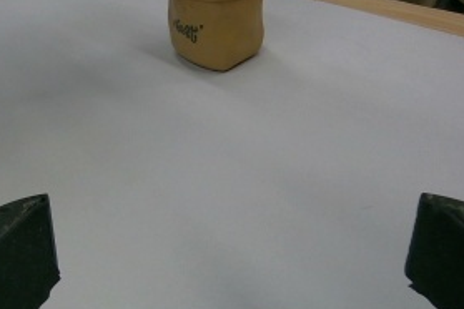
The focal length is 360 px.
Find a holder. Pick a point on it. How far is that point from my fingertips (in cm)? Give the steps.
Where the fingertips would meet: at (225, 203), depth ≈ 11.2 cm
Holder: at (217, 22), depth ≈ 27.5 cm
Forward = object depth - fingertip depth = 27.5 - 11.2 = 16.3 cm
Right of the fingertips ≈ 0.6 cm
Down from the fingertips ≈ -12.9 cm
Distance = √(forward² + right² + down²) = √(16.3² + 0.6² + (-12.9)²) = 20.8 cm
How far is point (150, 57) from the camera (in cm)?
33.7
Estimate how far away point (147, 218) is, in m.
0.202
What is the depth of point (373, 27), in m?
0.336
